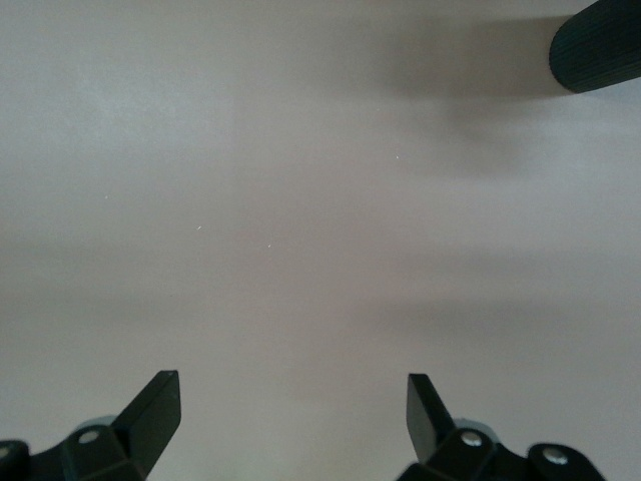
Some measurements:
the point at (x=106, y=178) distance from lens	51.8 centimeters
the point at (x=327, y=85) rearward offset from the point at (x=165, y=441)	36.2 centimeters
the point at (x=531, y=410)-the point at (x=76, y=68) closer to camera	the point at (x=76, y=68)
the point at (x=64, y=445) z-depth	10.2 centimeters
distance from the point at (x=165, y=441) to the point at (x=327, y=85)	45.6 centimeters
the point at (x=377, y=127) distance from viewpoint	50.8 centimeters
